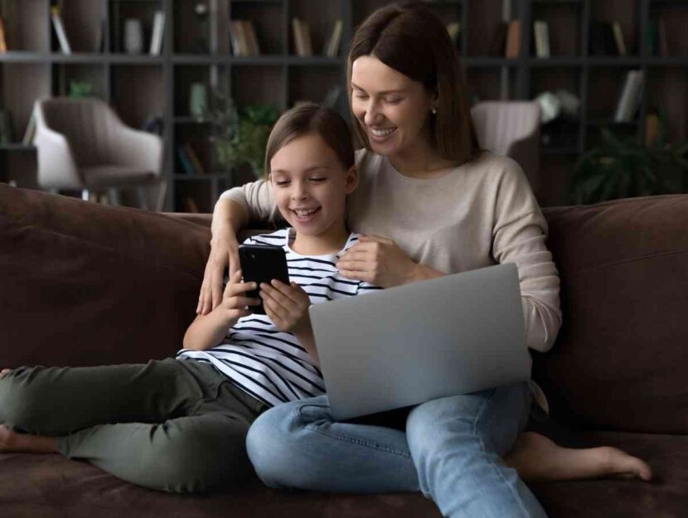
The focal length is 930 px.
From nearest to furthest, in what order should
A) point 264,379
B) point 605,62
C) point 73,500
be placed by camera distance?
point 73,500 < point 264,379 < point 605,62

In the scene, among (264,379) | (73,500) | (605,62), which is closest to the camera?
(73,500)

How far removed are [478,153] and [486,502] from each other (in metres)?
0.80

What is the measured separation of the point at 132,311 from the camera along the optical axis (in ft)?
5.78

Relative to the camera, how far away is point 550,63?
621 cm

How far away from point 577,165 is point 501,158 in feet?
14.5

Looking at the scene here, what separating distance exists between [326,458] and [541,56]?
529 centimetres

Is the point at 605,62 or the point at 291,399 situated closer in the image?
the point at 291,399

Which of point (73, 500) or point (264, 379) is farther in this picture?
point (264, 379)

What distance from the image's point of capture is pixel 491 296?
134 cm

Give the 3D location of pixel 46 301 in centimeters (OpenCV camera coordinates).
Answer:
(-56, 8, 173)

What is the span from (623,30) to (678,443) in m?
5.42

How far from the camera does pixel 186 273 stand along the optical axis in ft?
6.01

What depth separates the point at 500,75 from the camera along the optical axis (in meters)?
6.55

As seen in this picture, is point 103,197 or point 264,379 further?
point 103,197

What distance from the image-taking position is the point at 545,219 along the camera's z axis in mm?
1826

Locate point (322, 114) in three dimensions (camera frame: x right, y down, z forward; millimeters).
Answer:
(-42, -274, 1764)

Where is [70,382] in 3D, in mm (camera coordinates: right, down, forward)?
(-459, 207, 1560)

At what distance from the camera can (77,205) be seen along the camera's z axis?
6.03ft

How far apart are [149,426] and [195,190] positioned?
523 centimetres

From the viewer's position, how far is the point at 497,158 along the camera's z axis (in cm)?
181

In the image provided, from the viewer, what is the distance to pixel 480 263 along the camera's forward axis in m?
1.78

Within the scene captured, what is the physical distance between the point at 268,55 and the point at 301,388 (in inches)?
196
